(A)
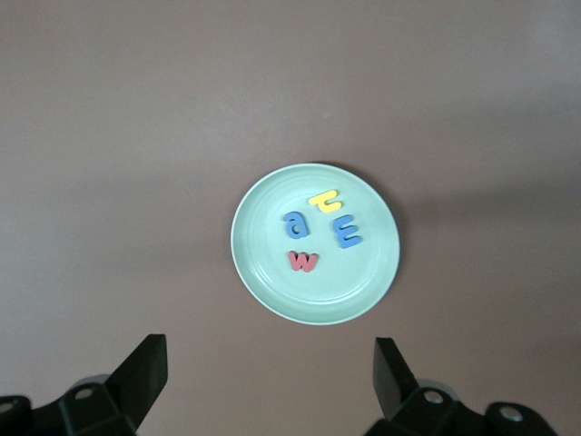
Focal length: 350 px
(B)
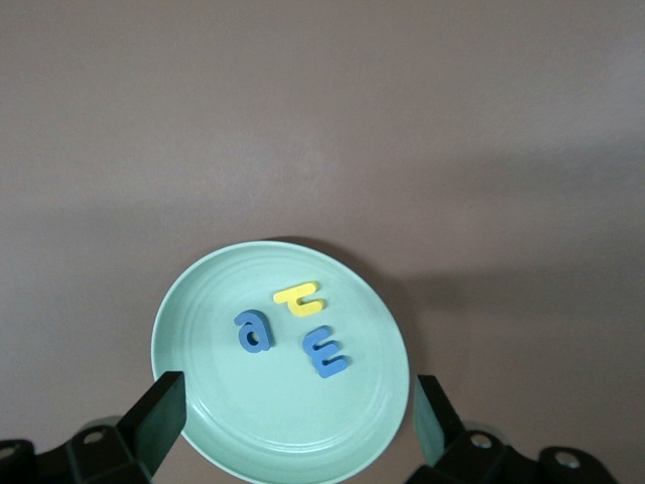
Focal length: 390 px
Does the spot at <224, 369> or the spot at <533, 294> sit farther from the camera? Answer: spot at <224, 369>
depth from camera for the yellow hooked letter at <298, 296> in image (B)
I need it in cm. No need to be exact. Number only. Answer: 29
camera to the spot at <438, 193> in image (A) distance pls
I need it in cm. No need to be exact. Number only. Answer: 39
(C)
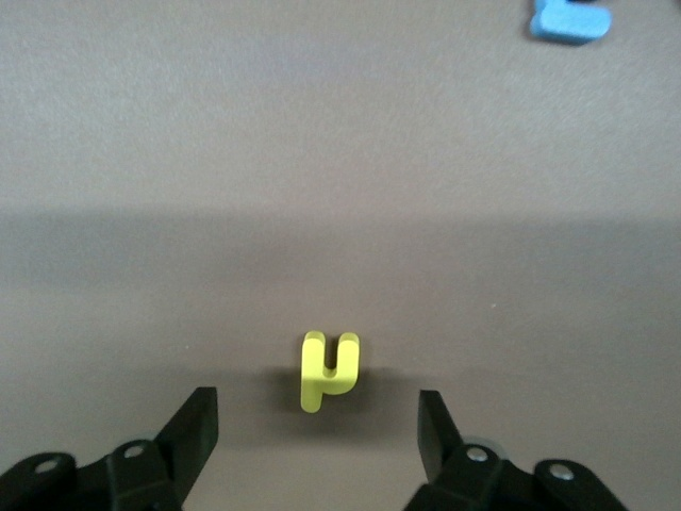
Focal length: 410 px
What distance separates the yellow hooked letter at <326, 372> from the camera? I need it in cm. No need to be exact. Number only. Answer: 17
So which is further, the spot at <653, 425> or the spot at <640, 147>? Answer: spot at <653, 425>
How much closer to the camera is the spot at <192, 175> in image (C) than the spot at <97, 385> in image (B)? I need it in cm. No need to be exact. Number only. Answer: 19
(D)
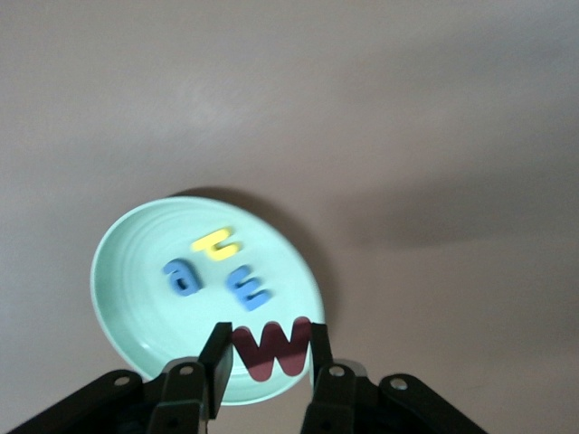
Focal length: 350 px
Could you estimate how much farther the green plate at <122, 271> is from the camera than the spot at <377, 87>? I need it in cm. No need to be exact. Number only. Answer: 7
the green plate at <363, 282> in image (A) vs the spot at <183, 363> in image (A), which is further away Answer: spot at <183, 363> in image (A)
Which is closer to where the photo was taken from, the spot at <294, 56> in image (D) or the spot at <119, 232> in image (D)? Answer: spot at <294, 56> in image (D)
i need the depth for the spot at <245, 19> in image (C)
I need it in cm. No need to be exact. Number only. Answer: 15
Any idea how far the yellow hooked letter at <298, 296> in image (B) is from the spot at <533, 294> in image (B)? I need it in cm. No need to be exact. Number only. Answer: 17
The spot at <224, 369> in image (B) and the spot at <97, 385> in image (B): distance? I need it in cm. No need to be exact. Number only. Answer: 13
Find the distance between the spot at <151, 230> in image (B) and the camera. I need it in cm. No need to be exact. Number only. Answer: 32
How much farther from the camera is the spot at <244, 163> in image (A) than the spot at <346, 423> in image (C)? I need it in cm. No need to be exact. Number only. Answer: 25
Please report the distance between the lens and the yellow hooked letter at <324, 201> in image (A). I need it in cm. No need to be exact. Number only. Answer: 41
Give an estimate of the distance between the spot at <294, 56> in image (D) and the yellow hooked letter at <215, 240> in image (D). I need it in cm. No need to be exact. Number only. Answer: 15
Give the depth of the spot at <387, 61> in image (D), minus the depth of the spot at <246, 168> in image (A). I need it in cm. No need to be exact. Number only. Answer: -20
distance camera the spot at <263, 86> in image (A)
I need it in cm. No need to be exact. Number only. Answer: 40
